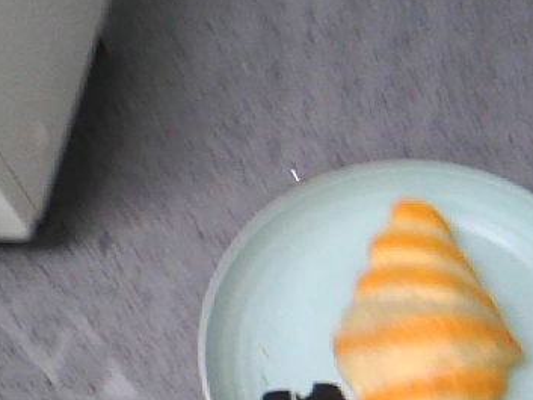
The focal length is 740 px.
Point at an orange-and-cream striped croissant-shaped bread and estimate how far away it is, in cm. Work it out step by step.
Position in the image: (423, 344)
Opposite edges: (353, 390), (494, 305)
Size in pixels = √((494 − 353)² + (390 − 305)²) = 165 px
Physical size ≈ 7.4 cm
Distance = focal length × physical size / size in pixels = 740 × 7.4 / 165 = 33.2 cm
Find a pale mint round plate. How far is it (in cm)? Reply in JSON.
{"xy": [280, 289], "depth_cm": 38.3}
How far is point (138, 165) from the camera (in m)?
0.441
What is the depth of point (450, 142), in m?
0.432
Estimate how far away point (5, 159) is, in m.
0.347
